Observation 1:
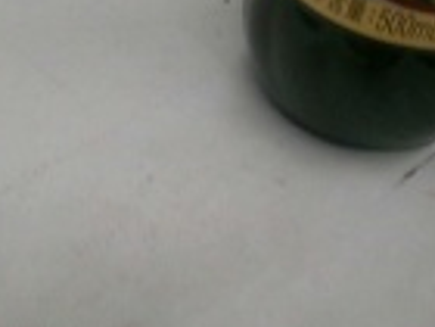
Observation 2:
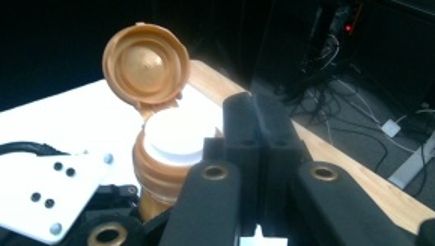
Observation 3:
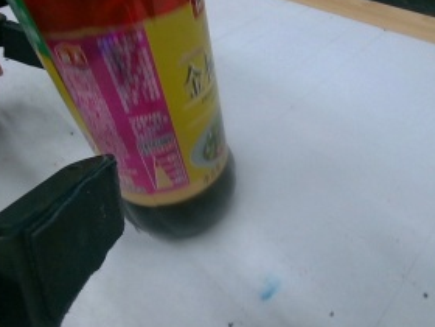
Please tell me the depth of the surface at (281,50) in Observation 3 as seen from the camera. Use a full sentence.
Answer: Measured from the camera, the surface at (281,50) in Observation 3 is 11.9 inches away.
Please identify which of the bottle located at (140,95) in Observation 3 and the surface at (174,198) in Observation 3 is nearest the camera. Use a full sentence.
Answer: Comparing how far the bottle located at (140,95) in Observation 3 and the surface at (174,198) in Observation 3 are from the camera, the nearer is the bottle located at (140,95) in Observation 3.
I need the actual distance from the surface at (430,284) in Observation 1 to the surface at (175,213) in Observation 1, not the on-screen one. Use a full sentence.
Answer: The Euclidean distance from the surface at (430,284) in Observation 1 to the surface at (175,213) in Observation 1 measures 2.2 inches.
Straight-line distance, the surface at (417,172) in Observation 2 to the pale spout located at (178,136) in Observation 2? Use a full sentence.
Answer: The 3D distance between the surface at (417,172) in Observation 2 and the pale spout located at (178,136) in Observation 2 comes to 63.4 inches.
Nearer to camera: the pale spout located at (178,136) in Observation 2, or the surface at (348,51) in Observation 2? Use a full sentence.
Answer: Comparing the pale spout located at (178,136) in Observation 2 and the surface at (348,51) in Observation 2, the smaller distance from the camera belongs to the pale spout located at (178,136) in Observation 2.
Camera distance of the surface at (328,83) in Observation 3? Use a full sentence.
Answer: The surface at (328,83) in Observation 3 lies at roughly 10.2 inches from the camera.
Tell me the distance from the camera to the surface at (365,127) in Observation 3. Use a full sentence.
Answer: Seen from the camera, the surface at (365,127) in Observation 3 lies at a depth of 8.7 inches.
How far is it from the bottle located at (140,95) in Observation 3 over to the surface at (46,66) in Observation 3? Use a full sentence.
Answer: Taking depth into account, the bottle located at (140,95) in Observation 3 and the surface at (46,66) in Observation 3 are 1.3 inches apart.
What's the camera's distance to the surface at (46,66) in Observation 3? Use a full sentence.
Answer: The camera is separated from the surface at (46,66) in Observation 3 by 4.7 inches.
